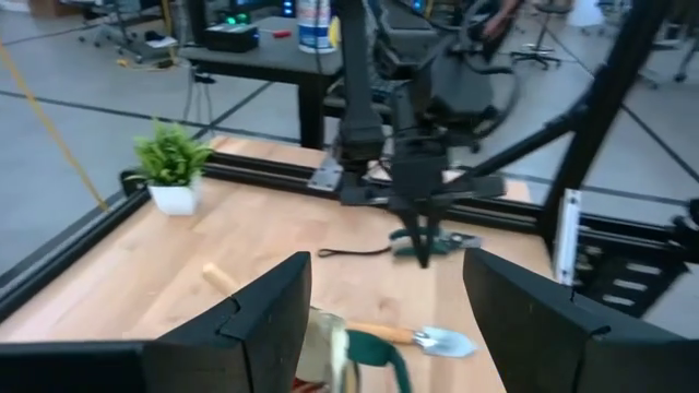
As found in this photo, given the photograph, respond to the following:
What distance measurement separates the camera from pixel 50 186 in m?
2.15

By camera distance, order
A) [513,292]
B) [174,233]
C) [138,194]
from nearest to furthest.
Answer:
[513,292] → [174,233] → [138,194]

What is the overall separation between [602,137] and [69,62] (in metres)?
5.22

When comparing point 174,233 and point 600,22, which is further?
point 600,22

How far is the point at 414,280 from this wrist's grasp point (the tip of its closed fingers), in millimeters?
448

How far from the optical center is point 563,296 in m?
0.07

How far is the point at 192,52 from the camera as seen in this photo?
0.99 meters

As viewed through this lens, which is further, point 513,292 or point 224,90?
point 224,90

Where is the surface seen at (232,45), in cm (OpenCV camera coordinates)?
(-33.4, -43.0, 97.7)

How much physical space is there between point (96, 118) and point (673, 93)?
585.7 cm

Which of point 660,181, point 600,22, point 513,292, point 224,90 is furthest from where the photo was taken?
point 600,22

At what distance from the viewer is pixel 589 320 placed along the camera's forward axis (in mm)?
63

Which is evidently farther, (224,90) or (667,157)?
(224,90)

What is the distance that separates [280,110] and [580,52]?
4.18 meters

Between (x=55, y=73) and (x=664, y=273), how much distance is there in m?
5.00

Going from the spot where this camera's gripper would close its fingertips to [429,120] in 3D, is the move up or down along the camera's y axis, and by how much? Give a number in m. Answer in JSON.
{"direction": "up", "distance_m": 0.099}

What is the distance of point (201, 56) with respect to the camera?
979mm

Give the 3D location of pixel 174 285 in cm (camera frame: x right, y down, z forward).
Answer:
(-25.8, 12.4, 50.9)

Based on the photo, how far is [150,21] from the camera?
443.3 cm

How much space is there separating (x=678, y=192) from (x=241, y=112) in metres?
3.34

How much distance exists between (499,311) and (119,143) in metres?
3.09

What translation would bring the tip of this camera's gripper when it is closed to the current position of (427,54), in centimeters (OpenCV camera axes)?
(7.0, -17.5, 26.8)

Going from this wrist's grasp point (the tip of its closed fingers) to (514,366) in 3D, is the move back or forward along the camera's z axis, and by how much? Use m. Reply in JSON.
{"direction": "back", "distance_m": 0.030}

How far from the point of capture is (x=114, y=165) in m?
2.36

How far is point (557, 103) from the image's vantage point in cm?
351.4

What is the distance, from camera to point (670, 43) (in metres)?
4.20

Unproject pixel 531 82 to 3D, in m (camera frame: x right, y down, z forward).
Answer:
(2.056, -1.351, 4.035)
